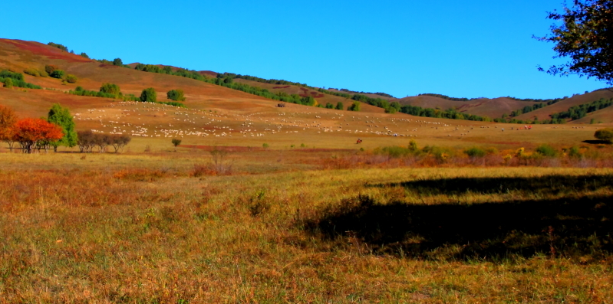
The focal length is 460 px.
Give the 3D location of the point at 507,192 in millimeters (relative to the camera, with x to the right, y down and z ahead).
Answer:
(5295, 1067, 12129)

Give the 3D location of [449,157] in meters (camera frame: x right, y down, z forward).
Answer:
(11.49, 0.42, 37.02)

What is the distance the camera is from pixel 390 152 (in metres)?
45.9

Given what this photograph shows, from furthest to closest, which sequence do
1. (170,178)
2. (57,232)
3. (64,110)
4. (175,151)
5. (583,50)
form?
(64,110) > (175,151) > (170,178) > (583,50) > (57,232)

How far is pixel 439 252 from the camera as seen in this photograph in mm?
7803

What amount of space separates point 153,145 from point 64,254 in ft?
219

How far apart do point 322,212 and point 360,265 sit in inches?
169

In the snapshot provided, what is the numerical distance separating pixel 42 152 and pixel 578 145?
65.1 meters

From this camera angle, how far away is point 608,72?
14008 mm

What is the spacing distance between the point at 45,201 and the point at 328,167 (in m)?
19.9

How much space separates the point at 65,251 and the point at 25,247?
2.63 feet

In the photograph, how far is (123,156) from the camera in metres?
49.6

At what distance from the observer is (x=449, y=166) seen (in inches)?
1045

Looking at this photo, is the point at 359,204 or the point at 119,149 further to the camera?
the point at 119,149

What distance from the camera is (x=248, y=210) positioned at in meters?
12.6

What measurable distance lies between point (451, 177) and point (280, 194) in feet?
21.2

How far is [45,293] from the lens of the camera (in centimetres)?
584

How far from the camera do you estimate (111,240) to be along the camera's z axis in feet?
31.5

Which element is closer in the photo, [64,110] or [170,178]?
[170,178]

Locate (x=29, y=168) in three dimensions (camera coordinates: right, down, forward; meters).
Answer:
(-18.84, 1.14, 31.47)

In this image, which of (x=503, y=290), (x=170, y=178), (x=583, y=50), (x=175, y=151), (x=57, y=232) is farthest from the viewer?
(x=175, y=151)

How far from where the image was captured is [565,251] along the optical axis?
7.15 meters

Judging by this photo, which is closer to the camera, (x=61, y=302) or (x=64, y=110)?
(x=61, y=302)
